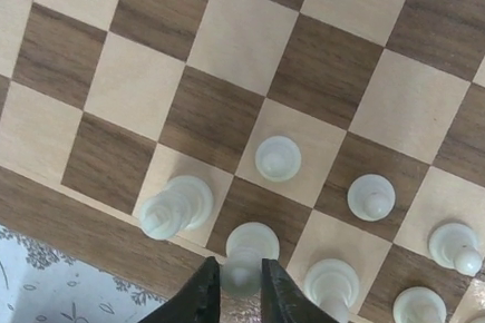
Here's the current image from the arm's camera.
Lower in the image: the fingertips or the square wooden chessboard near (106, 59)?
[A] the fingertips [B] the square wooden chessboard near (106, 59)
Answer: [A]
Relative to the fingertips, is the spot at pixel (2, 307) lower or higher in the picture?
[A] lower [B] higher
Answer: [A]
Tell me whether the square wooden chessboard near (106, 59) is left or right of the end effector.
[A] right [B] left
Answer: [B]
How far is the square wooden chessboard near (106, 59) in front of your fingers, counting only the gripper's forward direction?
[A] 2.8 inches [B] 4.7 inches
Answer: [A]
